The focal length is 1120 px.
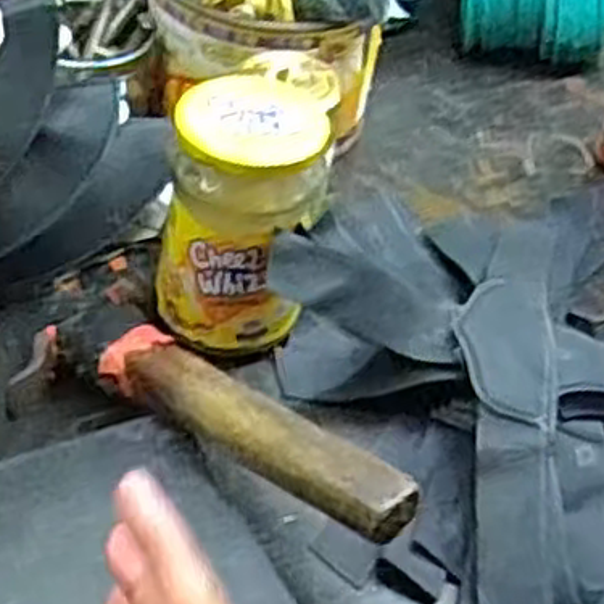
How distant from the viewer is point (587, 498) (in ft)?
1.753

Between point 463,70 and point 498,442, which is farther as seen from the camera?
point 463,70

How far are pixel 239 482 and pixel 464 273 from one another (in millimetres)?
191

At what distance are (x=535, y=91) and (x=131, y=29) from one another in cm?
30.9

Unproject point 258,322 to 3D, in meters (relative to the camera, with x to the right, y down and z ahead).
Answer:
(-0.023, 0.011, 0.588)

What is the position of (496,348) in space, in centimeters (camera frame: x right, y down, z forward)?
(9.3, 2.3, 55.0)

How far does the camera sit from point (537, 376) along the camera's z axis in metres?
0.540

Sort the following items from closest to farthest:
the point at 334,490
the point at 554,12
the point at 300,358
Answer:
the point at 334,490, the point at 300,358, the point at 554,12

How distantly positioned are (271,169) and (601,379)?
19.5 centimetres

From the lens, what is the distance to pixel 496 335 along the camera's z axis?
0.554 metres

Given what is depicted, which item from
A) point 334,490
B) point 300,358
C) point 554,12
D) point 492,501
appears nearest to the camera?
point 334,490

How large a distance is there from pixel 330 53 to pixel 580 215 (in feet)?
0.608

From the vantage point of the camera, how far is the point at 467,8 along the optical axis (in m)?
0.820

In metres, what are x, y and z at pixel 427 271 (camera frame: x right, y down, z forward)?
(0.071, -0.017, 0.651)

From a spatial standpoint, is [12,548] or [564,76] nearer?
[12,548]

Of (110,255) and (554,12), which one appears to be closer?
(110,255)

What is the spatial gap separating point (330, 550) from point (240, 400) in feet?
0.266

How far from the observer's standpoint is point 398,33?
0.864 m

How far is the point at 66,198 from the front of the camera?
1.900ft

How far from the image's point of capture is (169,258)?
1.866 ft

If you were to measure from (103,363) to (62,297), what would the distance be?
0.052 metres

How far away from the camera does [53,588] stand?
0.454m

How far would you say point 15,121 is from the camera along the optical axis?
0.549 metres
